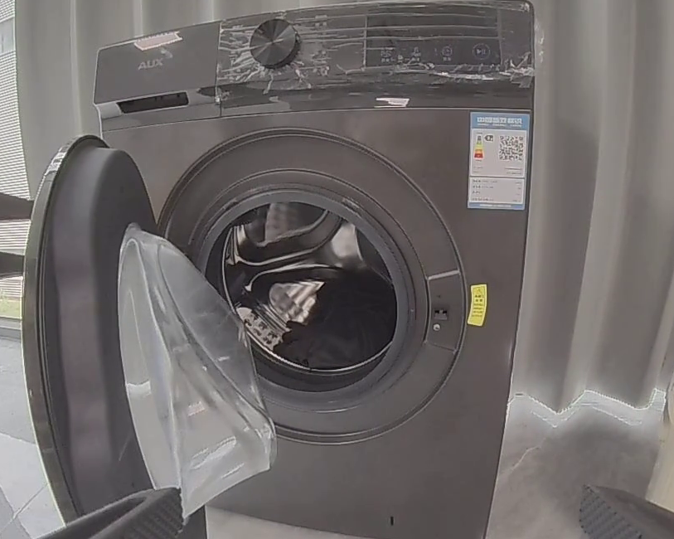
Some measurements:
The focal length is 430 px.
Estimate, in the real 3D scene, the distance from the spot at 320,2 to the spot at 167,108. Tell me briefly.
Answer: I'd say 51 cm.
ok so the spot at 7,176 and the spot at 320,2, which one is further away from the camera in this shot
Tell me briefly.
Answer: The more distant is the spot at 7,176.
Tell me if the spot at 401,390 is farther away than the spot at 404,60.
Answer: Yes.
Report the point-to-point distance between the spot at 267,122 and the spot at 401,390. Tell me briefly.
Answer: 40 cm or so.
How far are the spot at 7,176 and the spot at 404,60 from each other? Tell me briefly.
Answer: Approximately 166 cm.
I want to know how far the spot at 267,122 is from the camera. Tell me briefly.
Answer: Approximately 51 cm.
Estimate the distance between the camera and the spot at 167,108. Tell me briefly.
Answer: It's about 54 cm away.
